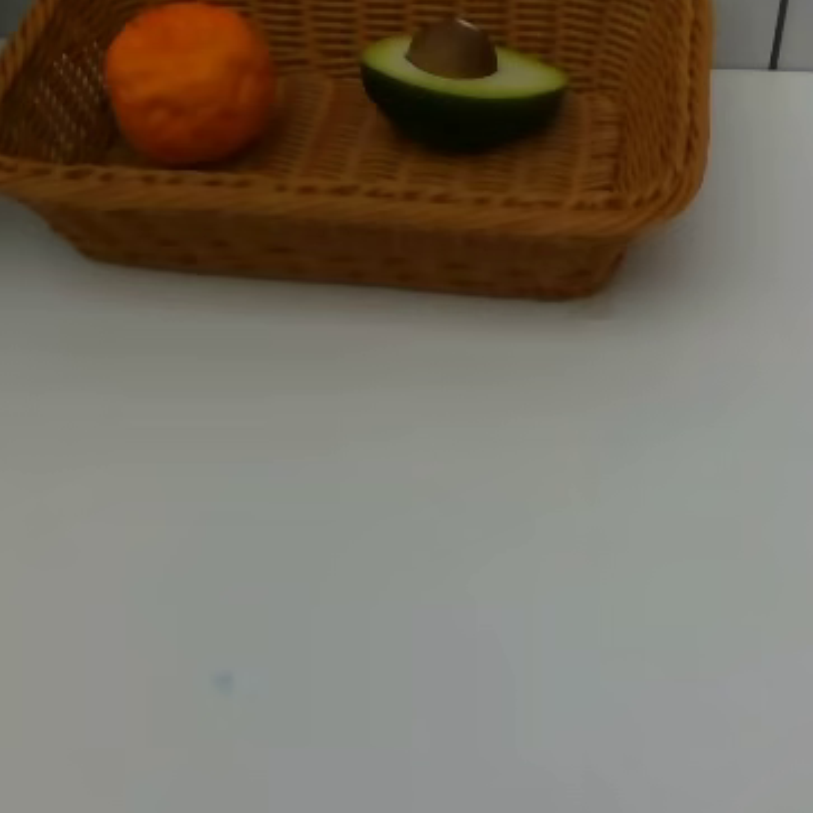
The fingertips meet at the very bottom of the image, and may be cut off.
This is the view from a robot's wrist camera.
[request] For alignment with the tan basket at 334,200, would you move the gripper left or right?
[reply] Should be left.
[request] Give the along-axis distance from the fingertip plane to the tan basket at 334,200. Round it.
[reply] Something like 15 in.
